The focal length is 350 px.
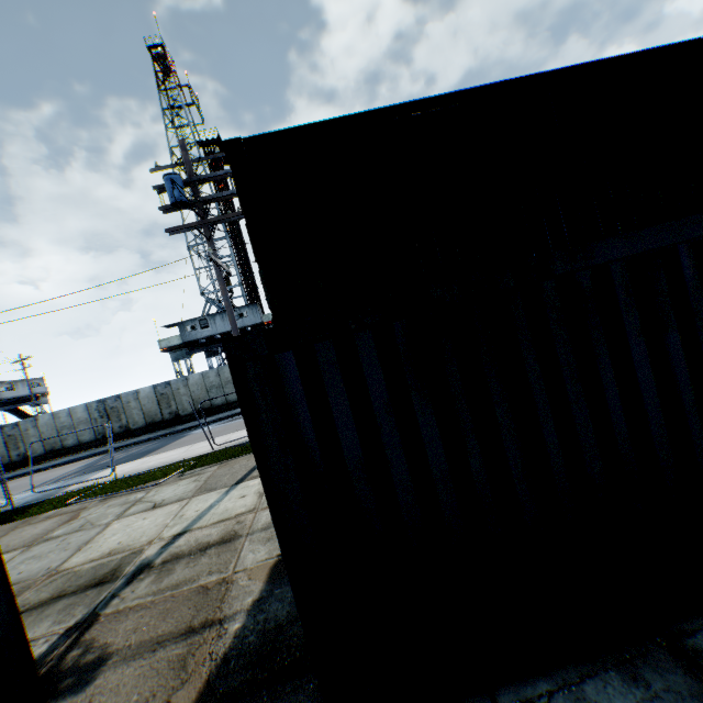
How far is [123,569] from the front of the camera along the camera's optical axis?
604cm

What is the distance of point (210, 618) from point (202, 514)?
3.67 m

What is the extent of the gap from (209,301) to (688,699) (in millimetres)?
36077

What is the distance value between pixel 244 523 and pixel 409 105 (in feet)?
24.9

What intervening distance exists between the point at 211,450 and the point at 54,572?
7220 millimetres

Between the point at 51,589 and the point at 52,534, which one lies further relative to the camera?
the point at 52,534

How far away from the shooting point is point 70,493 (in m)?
12.4

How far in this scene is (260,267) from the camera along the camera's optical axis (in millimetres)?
5102

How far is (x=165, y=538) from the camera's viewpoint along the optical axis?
22.4ft

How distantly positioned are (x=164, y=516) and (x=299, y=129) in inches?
330

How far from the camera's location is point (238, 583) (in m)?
4.74

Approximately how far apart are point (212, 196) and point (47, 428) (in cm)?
2594

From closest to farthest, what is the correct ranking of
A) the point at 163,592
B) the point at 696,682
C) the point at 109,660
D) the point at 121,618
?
the point at 696,682
the point at 109,660
the point at 121,618
the point at 163,592

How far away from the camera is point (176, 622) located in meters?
4.31

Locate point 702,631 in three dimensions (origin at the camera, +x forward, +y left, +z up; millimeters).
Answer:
(2615, -2611, -2080)

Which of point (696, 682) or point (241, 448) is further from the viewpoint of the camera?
point (241, 448)

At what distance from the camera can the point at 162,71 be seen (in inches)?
1373

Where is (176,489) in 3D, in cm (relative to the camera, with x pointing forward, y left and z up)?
(994, 495, -390)

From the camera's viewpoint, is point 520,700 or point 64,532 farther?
point 64,532

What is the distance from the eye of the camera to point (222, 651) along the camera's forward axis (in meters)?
3.65

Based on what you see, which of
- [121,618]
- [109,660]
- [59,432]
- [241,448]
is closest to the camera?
[109,660]

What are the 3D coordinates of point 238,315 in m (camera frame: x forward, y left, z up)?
(30.06, 9.63, 3.05)

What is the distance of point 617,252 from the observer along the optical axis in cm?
273
